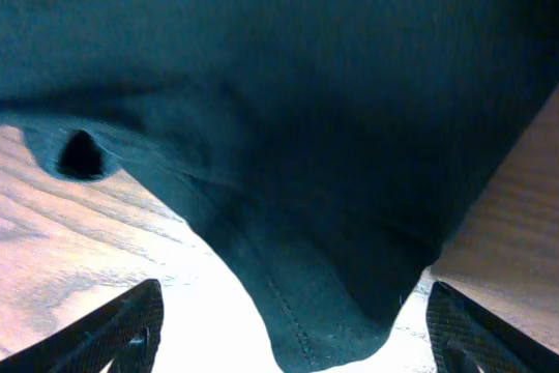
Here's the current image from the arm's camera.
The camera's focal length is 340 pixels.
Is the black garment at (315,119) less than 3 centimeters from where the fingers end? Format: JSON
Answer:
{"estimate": false}
